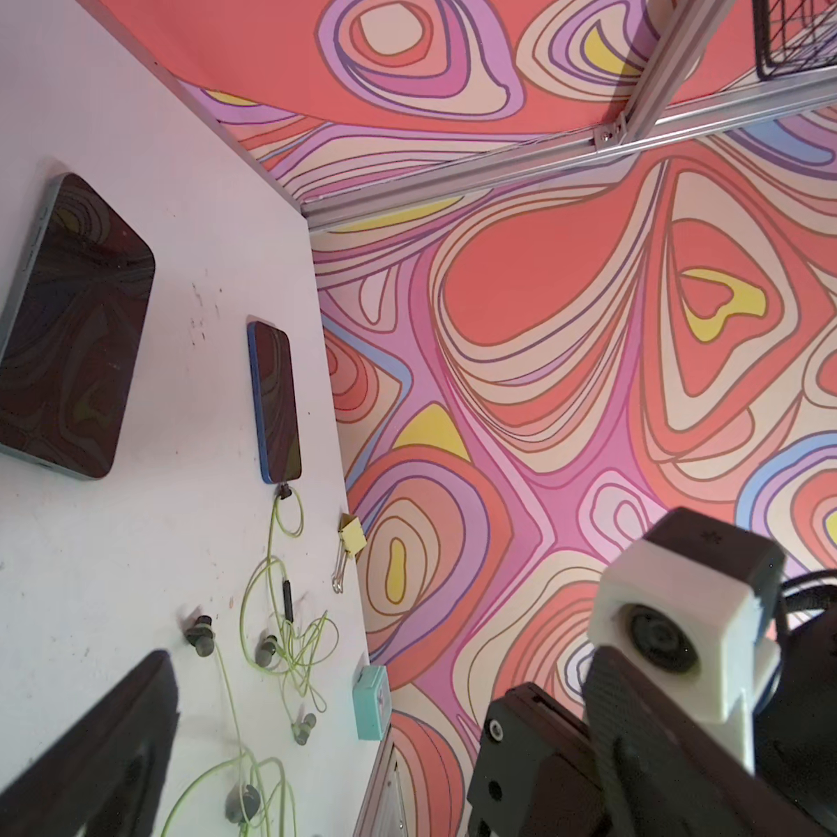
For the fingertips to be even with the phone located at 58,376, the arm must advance 15.2 cm.
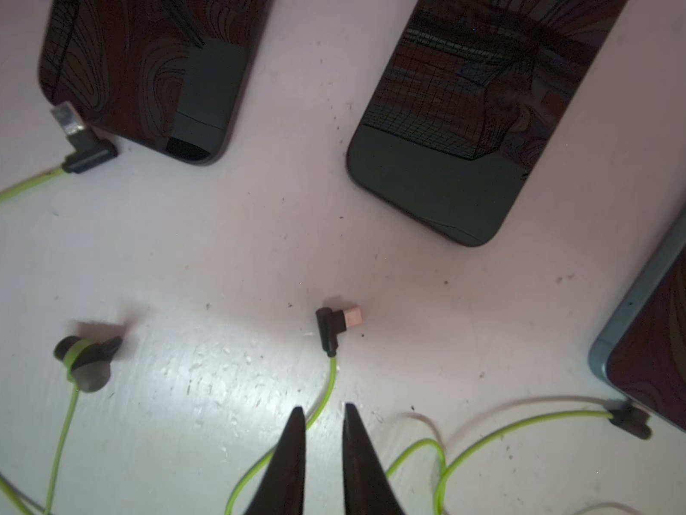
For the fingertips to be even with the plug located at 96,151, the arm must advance 5.6 cm.
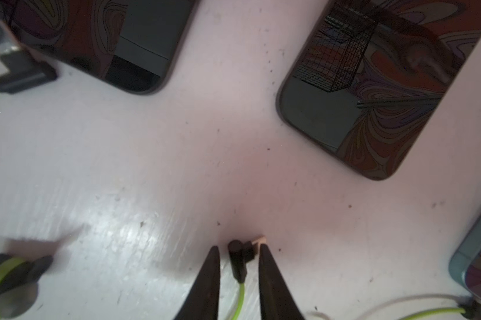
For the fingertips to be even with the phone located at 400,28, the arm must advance 4.4 cm.
